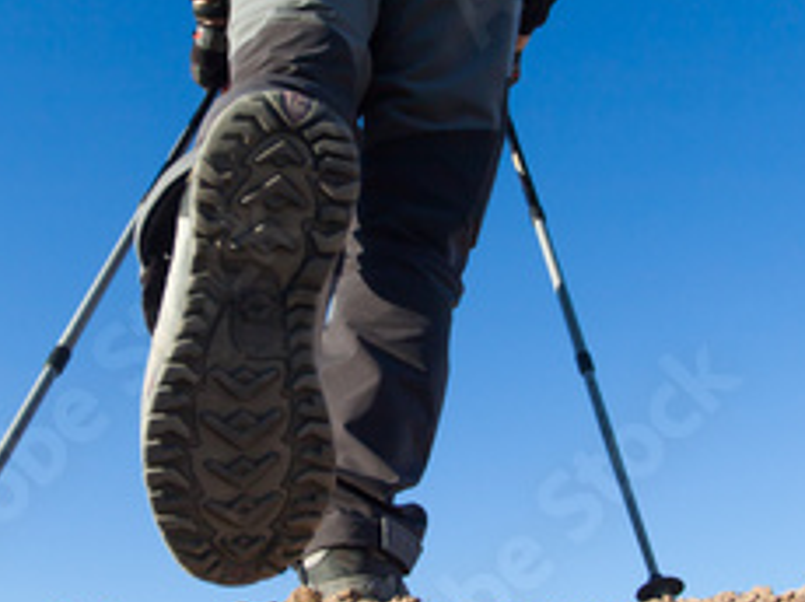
Query: Can you tell how far the hiking boot seen at [250, 341] is from the camera?
Result: 818 millimetres
Query: How far does the camera sit from pixel [306, 162]?
Result: 817 millimetres
Query: the depth at pixel [243, 530]?
Result: 849 millimetres
Query: I want to know how far pixel [225, 372] is from the camera.
Result: 809 millimetres
Query: The hiking boot seen at [250, 341] to pixel [225, 372], how far?
Result: 27 millimetres
Query: Report the depth value at pixel [295, 47].
Result: 873 millimetres
Query: Please determine how far apart pixel [306, 162] and pixel [295, 47] are.
Result: 112 millimetres
